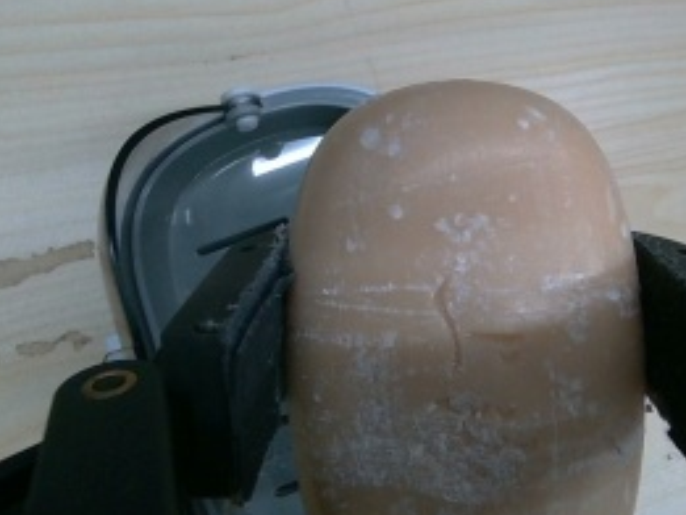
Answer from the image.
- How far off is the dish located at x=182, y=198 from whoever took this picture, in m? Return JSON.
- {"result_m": 0.16}
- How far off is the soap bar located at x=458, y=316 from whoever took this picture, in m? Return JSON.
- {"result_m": 0.08}
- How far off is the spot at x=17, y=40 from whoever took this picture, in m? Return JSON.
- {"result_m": 0.19}
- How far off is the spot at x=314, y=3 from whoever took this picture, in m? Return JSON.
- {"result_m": 0.21}
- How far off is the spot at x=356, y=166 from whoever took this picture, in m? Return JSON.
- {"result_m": 0.09}
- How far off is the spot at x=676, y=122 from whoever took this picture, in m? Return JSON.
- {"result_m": 0.23}
